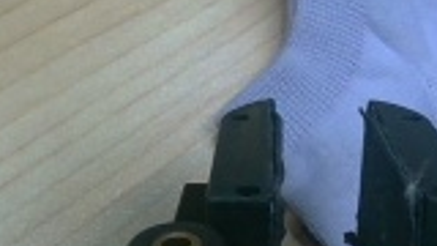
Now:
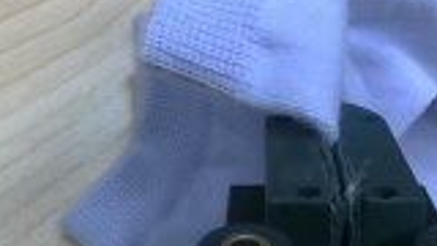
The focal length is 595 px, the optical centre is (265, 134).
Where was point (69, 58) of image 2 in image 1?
out of view
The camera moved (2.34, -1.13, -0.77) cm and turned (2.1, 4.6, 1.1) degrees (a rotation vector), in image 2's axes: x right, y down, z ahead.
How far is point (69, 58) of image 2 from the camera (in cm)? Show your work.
Same point in image 1: out of view, so can't triangulate
Depth by eye ≈ 16.0 cm
